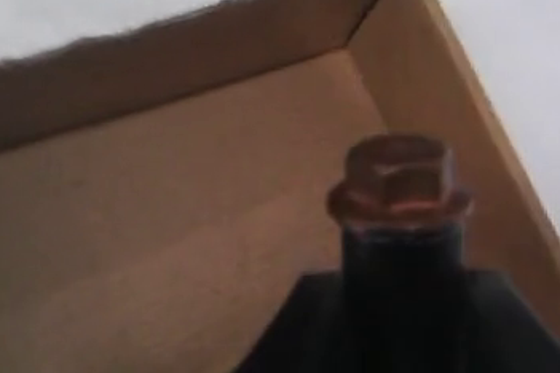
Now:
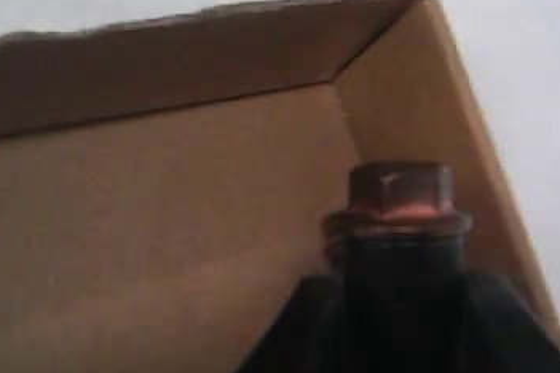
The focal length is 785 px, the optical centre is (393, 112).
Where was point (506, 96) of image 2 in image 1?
[505, 39]
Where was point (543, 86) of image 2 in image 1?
[539, 26]
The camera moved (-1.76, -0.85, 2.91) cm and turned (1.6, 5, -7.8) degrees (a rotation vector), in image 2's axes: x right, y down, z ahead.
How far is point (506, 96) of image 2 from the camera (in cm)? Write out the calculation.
In image 1: (505, 39)
Lens distortion: small
Corrected for the turn = (505, 39) rotated by (-1.6, -5, 7.8) degrees = (443, 73)
Disparity in x = 443 - 506 = -63 px
Pixels from centre = 443 - 393 = 50 px
Depth = (focal length * move right - pixels from centre * move ahead) / disparity = (785 * (-1.76) - 50 * 2.91) / (-63) = (-1381.6 - 145.5) / (-63) = -1527.1 / (-63) = 24.2 cm
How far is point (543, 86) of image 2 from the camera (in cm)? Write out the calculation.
In image 1: (539, 26)
Lens distortion: small
Corrected for the turn = (539, 26) rotated by (-1.6, -5, 7.8) degrees = (478, 65)
Disparity in x = 478 - 543 = -65 px
Pixels from centre = 478 - 393 = 85 px
Depth = (focal length * move right - pixels from centre * move ahead) / disparity = (785 * (-1.76) - 85 * 2.91) / (-65) = (-1381.6 - 247.35) / (-65) = -1628.95 / (-65) = 25.1 cm
